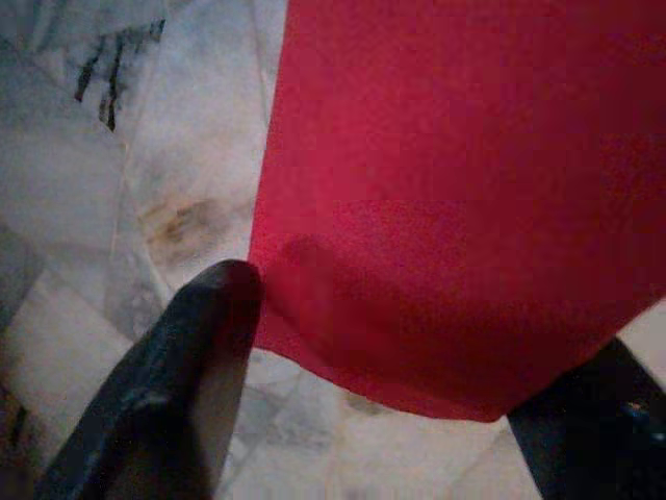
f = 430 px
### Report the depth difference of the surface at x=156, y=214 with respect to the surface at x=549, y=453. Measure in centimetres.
64.1cm

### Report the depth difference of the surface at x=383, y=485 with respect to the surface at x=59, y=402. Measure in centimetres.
-15.4cm

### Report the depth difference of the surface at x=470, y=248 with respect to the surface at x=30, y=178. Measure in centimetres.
-70.4cm

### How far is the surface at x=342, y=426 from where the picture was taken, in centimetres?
67.2cm

